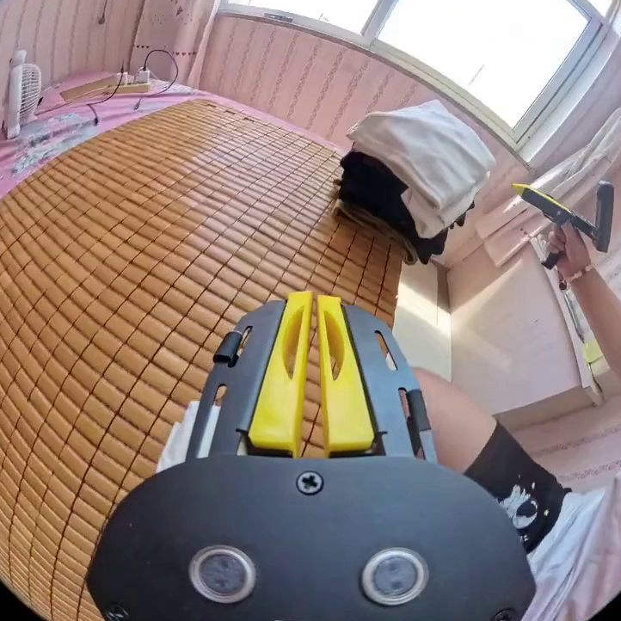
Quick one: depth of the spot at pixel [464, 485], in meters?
That's 0.04 meters.
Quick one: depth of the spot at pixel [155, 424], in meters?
That's 0.26 meters.
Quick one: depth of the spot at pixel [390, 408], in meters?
That's 0.07 meters.
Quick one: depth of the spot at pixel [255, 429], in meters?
That's 0.07 meters.
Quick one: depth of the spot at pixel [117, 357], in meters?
That's 0.28 meters.
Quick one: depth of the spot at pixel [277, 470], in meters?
That's 0.05 meters.
